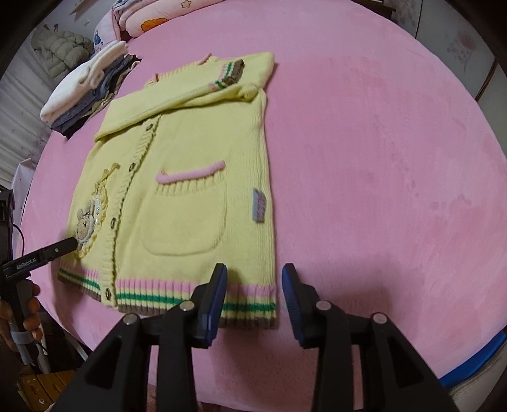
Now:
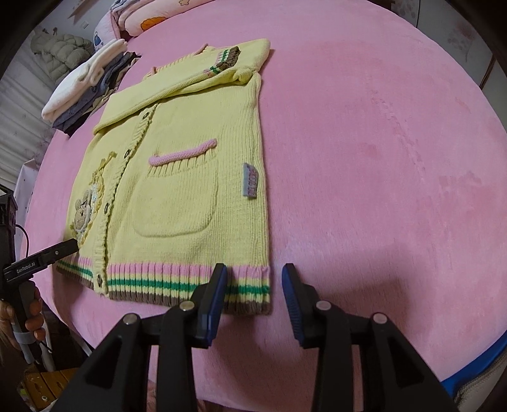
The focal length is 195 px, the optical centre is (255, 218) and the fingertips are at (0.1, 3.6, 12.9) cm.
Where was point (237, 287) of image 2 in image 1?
[246, 305]
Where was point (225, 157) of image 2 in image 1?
[233, 181]
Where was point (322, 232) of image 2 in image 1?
[324, 255]
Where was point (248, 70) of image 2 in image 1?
[254, 88]
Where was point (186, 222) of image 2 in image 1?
[195, 242]
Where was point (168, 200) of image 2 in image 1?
[177, 220]
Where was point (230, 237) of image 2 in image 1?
[239, 258]
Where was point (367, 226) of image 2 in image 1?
[363, 250]
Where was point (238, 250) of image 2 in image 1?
[246, 271]
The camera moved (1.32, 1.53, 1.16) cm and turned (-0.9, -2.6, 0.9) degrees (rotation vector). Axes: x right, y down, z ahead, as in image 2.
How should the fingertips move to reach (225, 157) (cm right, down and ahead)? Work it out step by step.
Match in image 1: (233, 181)
Lens distortion: too large to triangulate
Estimated depth ≈ 15.7 cm
Right of the camera ≈ -2.5 cm
Down from the camera ≈ -5.1 cm
Offset = (right, down, depth) − fingertips = (-2.5, -5.1, 15.7) − (0.1, 3.6, 12.9) = (-2.6, -8.7, 2.8) cm
Between the fingers? no
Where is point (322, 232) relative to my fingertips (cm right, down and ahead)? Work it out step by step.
Match in image 1: (324, 255)
Lens distortion: too large to triangulate
Estimated depth ≈ 12.8 cm
Right of the camera ≈ 4.6 cm
Down from the camera ≈ 1.0 cm
Offset = (right, down, depth) − fingertips = (4.6, 1.0, 12.8) − (0.1, 3.6, 12.9) = (4.5, -2.6, -0.1) cm
Between the fingers? no
